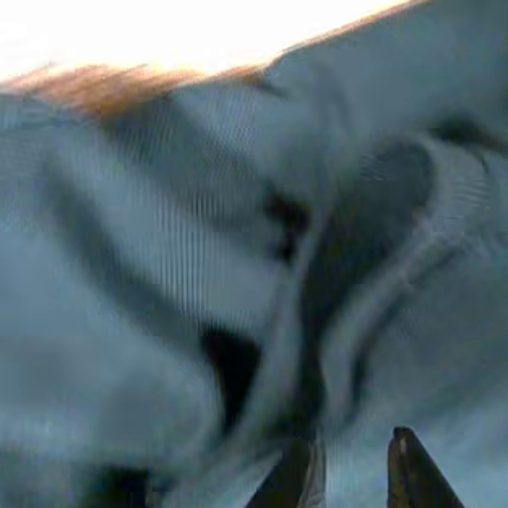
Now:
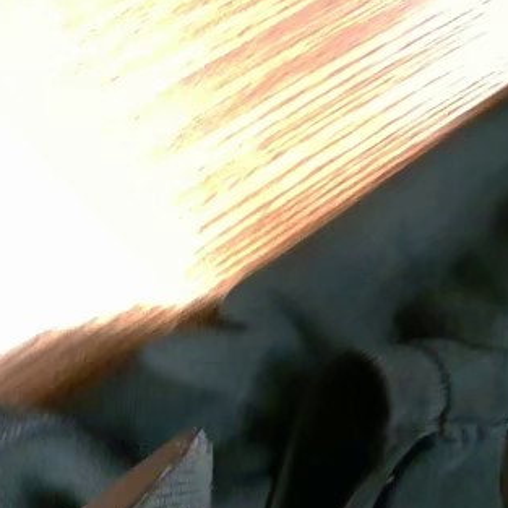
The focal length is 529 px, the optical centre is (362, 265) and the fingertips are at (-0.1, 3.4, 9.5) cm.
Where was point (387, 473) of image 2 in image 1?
[408, 278]
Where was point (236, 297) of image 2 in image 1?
[284, 65]
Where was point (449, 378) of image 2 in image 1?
[495, 187]
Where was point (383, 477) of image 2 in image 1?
[401, 283]
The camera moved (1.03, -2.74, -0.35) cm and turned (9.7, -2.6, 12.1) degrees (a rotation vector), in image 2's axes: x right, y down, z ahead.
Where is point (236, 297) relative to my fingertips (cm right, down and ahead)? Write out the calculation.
Match in image 1: (284, 65)
Lens distortion: small
Without the rotation = (284, 65) rotated by (-9.7, 2.6, -12.1) degrees = (282, 179)
Shift in y = 179 - 297 = -118 px
Pixels from centre = 179 - 265 = -86 px
Depth = (focal length * move down - pixels from centre * move ahead) / shift = (529 * (-2.74) - (-86) * (-0.35)) / (-118) = (-1449.46 - 30.1) / (-118) = -1479.56 / (-118) = 12.5 cm
Right of the camera = (x - centre x) * depth / focal length = (236 - 362) * 12.5 / 529 = -3.0 cm
Down from the camera = (y - centre y) * depth / focal length = (297 - 265) * 12.5 / 529 = 0.8 cm
Offset = (right, down, depth) - fingertips = (-3.0, 0.8, 12.5) - (-0.1, 3.4, 9.5) = (-2.9, -2.6, 3.0) cm
Is that point where the fingertips would close? no
